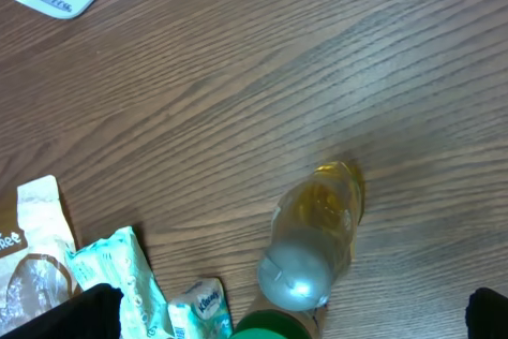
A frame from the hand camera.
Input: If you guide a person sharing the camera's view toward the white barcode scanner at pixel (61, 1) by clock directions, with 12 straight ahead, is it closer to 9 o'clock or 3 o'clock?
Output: 9 o'clock
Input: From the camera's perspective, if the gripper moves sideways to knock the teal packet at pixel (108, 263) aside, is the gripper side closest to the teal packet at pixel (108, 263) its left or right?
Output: left
